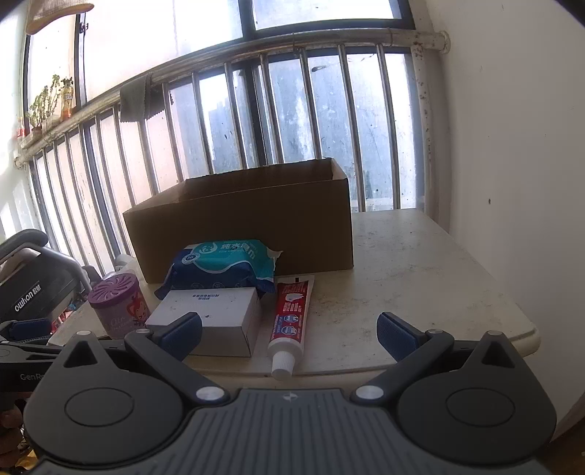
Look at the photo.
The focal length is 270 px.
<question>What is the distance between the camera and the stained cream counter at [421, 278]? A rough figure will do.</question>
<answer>About 11 inches.</answer>
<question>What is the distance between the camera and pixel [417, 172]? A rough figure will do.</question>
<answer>About 33 inches.</answer>
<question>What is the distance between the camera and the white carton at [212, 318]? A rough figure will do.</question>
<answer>About 9 inches.</answer>
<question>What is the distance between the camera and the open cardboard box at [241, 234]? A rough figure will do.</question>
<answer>About 13 inches.</answer>
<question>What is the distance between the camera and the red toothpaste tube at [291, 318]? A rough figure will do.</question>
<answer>About 9 inches.</answer>
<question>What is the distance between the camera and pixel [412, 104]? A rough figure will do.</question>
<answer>About 29 inches.</answer>
